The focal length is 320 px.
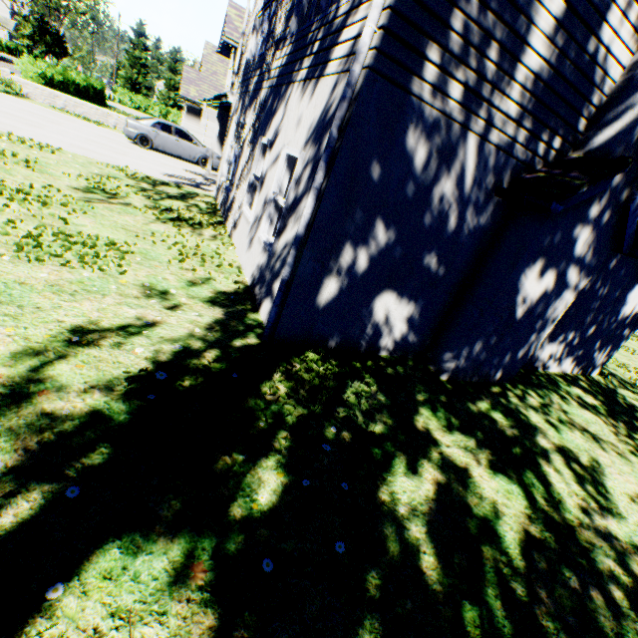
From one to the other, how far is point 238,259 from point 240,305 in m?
2.27

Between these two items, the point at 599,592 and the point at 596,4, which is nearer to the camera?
the point at 599,592

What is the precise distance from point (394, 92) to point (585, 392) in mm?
8446

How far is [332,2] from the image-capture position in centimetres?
456

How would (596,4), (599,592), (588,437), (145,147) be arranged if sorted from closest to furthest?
(599,592) → (596,4) → (588,437) → (145,147)

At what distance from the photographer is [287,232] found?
4.76m

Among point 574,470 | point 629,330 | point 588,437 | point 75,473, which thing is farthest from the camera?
point 629,330

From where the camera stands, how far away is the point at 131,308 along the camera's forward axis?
427 cm

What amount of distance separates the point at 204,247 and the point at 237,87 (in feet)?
23.8

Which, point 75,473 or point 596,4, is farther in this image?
point 596,4

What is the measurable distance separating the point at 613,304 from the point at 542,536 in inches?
272

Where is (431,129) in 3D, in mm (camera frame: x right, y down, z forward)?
(1360, -2303, 3869)

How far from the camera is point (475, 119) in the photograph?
3996 mm

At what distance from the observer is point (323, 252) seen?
425 cm

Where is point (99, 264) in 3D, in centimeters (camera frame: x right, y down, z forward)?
(-337, -83, 489)

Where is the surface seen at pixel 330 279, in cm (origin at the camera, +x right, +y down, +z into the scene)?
(16, -56, 450)

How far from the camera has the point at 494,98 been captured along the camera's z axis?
3.94m

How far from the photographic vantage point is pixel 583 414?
21.8 ft

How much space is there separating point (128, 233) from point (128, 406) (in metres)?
4.74

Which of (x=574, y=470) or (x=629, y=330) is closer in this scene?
(x=574, y=470)

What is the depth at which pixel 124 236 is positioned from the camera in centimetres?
620

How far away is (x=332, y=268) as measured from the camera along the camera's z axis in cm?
442

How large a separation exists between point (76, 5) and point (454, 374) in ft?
345
